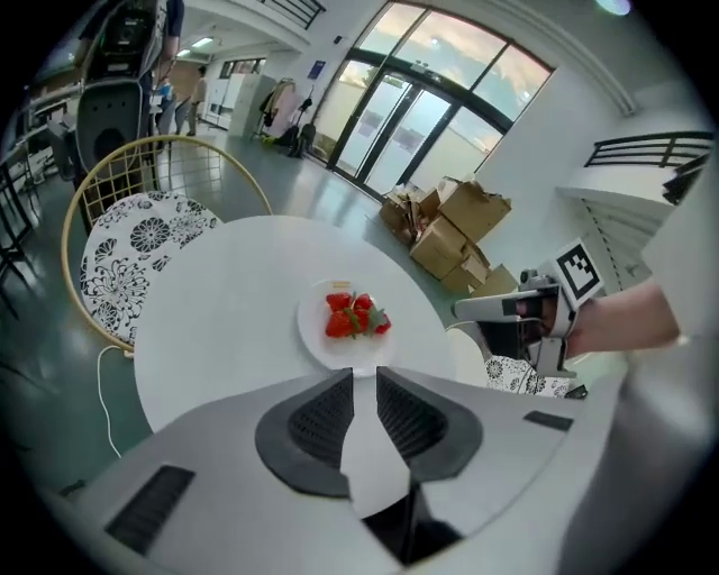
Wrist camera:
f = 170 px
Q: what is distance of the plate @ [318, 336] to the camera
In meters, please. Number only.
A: 0.222
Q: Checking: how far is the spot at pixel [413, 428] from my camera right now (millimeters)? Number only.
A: 71
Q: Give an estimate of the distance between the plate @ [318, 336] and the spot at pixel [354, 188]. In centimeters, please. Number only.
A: 365.3
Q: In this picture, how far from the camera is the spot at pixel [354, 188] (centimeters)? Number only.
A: 320.1
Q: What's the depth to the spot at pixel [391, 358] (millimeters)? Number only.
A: 252
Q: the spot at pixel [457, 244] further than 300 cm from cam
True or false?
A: False.
